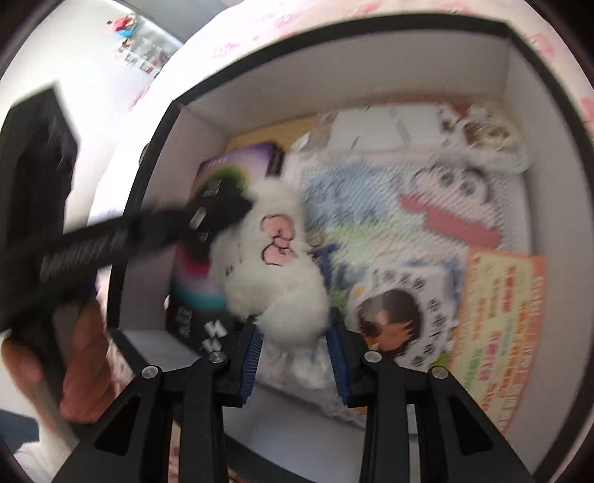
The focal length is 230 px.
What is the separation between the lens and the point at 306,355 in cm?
11.8

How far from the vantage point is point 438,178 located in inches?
4.28

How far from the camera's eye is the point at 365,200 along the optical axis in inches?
5.19

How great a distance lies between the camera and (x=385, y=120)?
133 millimetres

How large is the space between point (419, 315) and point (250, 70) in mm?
207

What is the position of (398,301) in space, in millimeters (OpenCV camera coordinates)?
(55, 25, 111)

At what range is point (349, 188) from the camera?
13.9 cm

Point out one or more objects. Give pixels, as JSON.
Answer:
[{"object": "orange printed leaflet", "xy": [498, 323]}, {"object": "pink embroidered bow", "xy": [278, 253]}]

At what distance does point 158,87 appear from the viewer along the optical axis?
2.269 feet

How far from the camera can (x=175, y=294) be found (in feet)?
0.654

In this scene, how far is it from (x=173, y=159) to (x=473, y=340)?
0.283 m

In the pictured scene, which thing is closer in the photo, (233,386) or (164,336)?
(233,386)

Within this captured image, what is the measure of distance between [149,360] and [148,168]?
0.559 ft

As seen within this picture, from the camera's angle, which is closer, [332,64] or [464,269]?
[464,269]

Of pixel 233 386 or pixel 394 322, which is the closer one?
pixel 233 386

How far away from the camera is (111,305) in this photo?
6.14 inches

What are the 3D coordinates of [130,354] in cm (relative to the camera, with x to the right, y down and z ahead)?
(-12.3, 7.5, 12.6)

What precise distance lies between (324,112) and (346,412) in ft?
0.724
